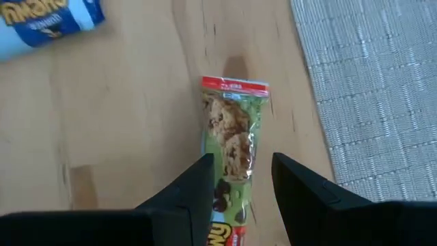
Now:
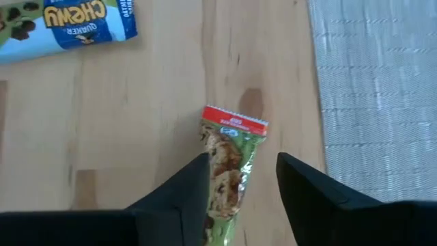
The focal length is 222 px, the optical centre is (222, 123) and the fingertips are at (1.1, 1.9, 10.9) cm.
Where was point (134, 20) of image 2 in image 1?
[98, 4]
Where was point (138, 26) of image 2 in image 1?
[104, 11]
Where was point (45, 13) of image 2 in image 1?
[2, 10]
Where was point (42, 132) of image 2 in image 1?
[27, 136]
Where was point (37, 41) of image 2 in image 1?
[2, 42]
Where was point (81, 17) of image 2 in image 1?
[42, 9]
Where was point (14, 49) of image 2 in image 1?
out of view
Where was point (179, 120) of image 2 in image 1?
[166, 98]
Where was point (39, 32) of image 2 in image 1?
[2, 32]
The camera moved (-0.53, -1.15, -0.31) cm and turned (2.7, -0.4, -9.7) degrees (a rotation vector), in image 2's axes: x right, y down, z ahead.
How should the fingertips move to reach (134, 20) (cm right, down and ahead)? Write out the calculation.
Same point in image 1: (98, 4)
Lens distortion: small
Corrected for the turn = (98, 4) rotated by (-2.7, 0.4, 9.7) degrees = (123, -1)
Disparity in y = -1 - 20 = -21 px
Pixels from centre = -1 - 123 = -124 px
Depth = (focal length × move down - pixels from centre × move ahead) / disparity = (222 × (-1.15) - (-124) × (-0.31)) / (-21) = (-255.3 - 38.44) / (-21) = -293.74 / (-21) = 14.0 cm
Right of the camera = (x - centre x) × depth / focal length = (134 - 222) × 14.0 / 222 = -5.5 cm
Down from the camera = (y - centre y) × depth / focal length = (20 - 123) × 14.0 / 222 = -6.5 cm
From the fingertips = (right, down, depth) - fingertips = (-5.5, -6.5, 14.0) - (1.1, 1.9, 10.9) = (-6.6, -8.4, 3.1) cm
Between the fingers? no
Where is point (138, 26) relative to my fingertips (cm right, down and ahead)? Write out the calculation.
Same point in image 1: (104, 11)
Lens distortion: small
Corrected for the turn = (104, 11) rotated by (-2.7, 0.4, 9.7) degrees = (128, 7)
Disparity in y = 7 - 26 = -19 px
Pixels from centre = 7 - 123 = -116 px
Depth = (focal length × move down - pixels from centre × move ahead) / disparity = (222 × (-1.15) - (-116) × (-0.31)) / (-19) = (-255.3 - 35.96) / (-19) = -291.26 / (-19) = 15.3 cm
Right of the camera = (x - centre x) × depth / focal length = (138 - 222) × 15.3 / 222 = -5.8 cm
Down from the camera = (y - centre y) × depth / focal length = (26 - 123) × 15.3 / 222 = -6.7 cm
From the fingertips = (right, down, depth) - fingertips = (-5.8, -6.7, 15.3) - (1.1, 1.9, 10.9) = (-6.9, -8.6, 4.4) cm
Between the fingers? no
